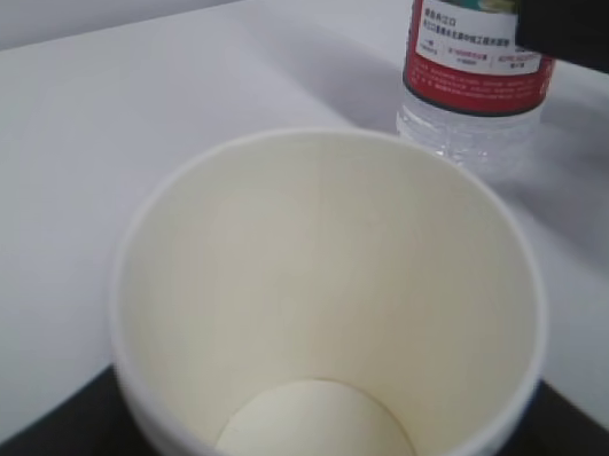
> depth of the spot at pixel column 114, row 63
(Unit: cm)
33.8
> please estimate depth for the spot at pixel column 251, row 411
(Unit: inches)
5.9
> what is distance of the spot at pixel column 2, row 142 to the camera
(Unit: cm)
26.3
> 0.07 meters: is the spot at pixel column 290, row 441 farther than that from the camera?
yes
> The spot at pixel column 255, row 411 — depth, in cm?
15.1
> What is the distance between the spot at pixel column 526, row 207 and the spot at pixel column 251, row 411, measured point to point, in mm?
139
